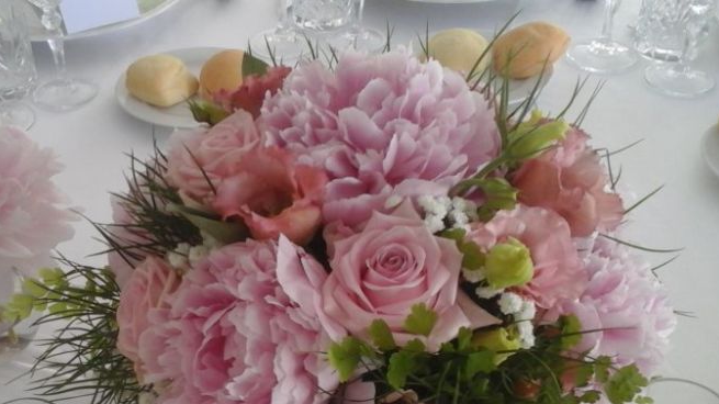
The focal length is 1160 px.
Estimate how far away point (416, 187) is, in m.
0.547
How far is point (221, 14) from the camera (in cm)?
120.6
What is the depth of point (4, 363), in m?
0.821
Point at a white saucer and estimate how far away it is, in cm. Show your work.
Pixel: (173, 111)
Opposite edges: (135, 118), (222, 48)
Span in pixels = √((222 - 135)² + (118 - 48)²) = 112 px
Actual span ≈ 9.7 cm
Distance = focal length × actual span / span in pixels = 1160 × 9.7 / 112 = 100.5 cm
